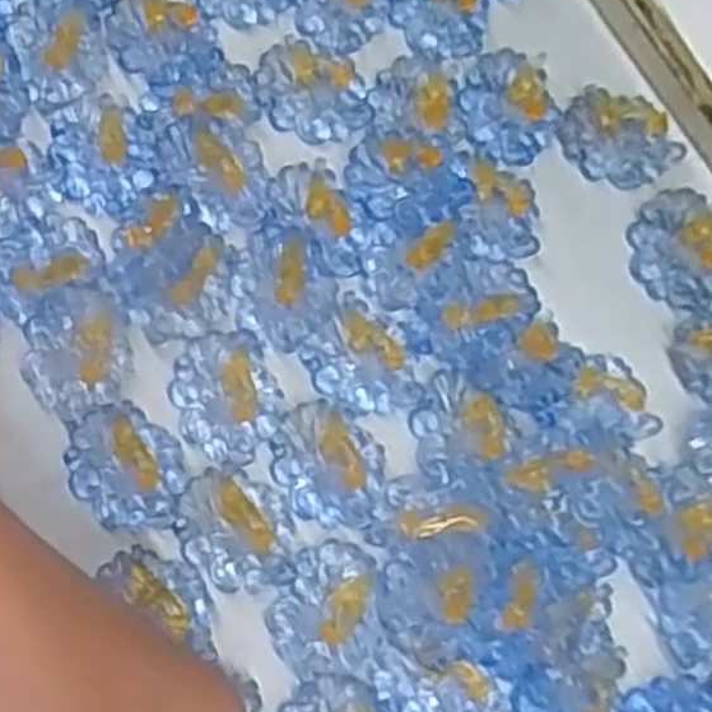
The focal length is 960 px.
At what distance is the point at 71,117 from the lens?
28.3 cm

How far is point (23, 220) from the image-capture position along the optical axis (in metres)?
0.275

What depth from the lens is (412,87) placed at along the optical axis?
30.9 cm

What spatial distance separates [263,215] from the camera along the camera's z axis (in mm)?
291

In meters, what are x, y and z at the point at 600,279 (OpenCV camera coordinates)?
(0.074, -0.024, 0.312)

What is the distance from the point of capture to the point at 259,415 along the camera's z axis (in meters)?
0.278

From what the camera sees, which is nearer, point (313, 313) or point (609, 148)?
point (313, 313)

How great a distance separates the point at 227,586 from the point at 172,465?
0.037 metres

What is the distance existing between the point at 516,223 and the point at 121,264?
0.121 meters

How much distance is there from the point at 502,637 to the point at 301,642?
54 mm

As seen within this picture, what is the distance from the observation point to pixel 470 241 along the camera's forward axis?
0.978 ft

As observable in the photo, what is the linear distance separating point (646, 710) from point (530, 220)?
14.4 cm

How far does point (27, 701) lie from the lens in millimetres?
155

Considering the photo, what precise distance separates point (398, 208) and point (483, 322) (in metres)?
0.043

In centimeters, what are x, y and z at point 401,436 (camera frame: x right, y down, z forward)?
(1.2, 2.3, 28.8)

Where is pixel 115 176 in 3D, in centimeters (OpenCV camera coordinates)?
(-7.3, -5.4, 28.2)

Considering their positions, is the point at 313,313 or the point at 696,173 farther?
the point at 696,173

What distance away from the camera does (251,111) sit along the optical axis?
0.964 feet

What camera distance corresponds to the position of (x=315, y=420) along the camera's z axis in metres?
0.279

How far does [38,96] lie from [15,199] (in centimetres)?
3.4
